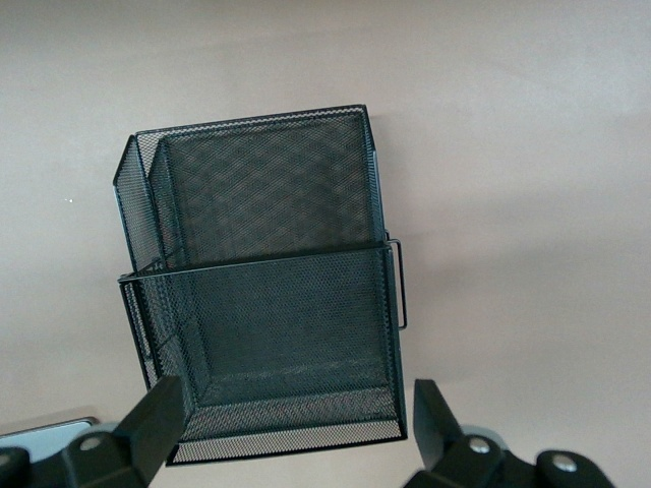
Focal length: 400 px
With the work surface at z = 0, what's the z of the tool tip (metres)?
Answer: 0.346 m.
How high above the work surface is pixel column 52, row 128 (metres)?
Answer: 0.000 m.
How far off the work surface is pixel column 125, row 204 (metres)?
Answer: 0.121 m.
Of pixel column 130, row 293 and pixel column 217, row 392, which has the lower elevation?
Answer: Pixel column 217, row 392.
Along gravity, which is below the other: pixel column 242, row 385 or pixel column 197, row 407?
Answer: Pixel column 242, row 385.
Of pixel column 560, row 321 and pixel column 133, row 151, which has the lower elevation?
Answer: Pixel column 560, row 321.
